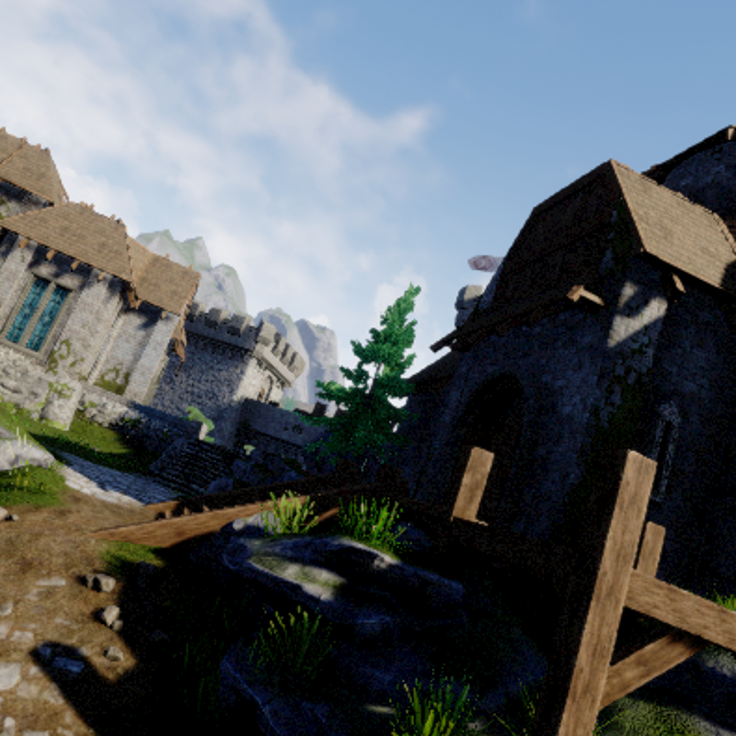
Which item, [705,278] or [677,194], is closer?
[705,278]

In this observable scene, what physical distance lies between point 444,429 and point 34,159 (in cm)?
2920

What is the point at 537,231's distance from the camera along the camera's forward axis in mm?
16441

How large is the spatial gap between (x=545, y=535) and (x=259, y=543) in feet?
17.3

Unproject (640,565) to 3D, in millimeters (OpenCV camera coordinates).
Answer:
(3945, 2887, 9431)

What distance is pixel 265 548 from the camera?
26.8ft

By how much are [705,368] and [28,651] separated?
1245cm

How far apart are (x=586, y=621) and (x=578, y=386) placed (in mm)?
6794

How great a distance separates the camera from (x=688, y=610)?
5999 mm

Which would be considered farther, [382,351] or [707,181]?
[382,351]

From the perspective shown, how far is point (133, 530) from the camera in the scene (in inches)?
390

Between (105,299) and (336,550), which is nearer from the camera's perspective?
(336,550)

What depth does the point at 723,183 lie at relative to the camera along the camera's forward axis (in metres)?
16.0

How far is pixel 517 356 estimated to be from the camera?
14.6m

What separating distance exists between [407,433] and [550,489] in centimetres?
1651

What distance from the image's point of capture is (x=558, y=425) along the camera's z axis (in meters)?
11.9

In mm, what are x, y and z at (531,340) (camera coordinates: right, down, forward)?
(3706, -686, 14270)

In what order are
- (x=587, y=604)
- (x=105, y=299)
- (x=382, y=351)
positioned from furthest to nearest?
(x=105, y=299) → (x=382, y=351) → (x=587, y=604)

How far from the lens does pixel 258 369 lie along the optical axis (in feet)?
179

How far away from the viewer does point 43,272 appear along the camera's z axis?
2765 centimetres

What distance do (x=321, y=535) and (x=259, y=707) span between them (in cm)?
235

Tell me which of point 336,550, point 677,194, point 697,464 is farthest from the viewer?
point 677,194

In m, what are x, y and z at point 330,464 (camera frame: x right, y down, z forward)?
(-1.65, 3.91, 24.57)
